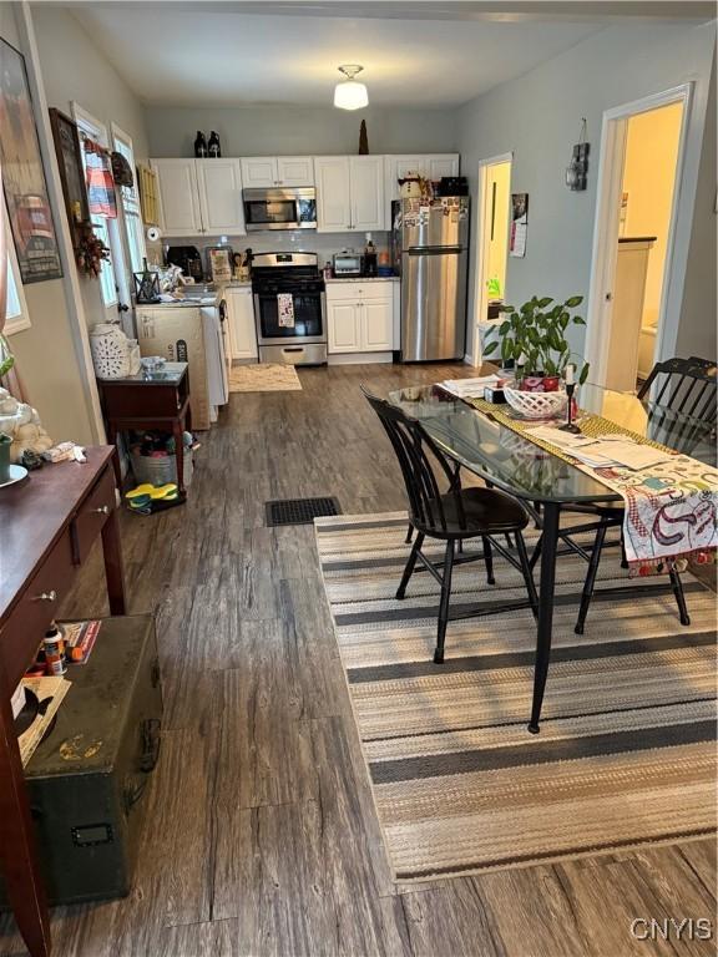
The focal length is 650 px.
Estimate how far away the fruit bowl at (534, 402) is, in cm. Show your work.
Edge pixels: (506, 402), (567, 404)
Physical span ≈ 22.0 cm
Span in the image = √((567 - 506)² + (404 - 402)²) = 61 px
Depth = focal length · physical span / span in the image = 650 · 22.0 / 61 = 234.4 cm
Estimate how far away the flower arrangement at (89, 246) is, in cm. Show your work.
Edge pixels: (88, 221), (88, 277)
Physical span ≈ 29.3 cm
Span in the image = 277 - 221 = 56 px
Depth = focal length · physical span / span in the image = 650 · 29.3 / 56 = 340.1 cm
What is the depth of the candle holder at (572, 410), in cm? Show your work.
Edge pixels: (566, 383), (571, 433)
Physical span ≈ 17.3 cm
Span in the image = √((571 - 566)² + (433 - 383)²) = 50 px
Depth = focal length · physical span / span in the image = 650 · 17.3 / 50 = 224.9 cm
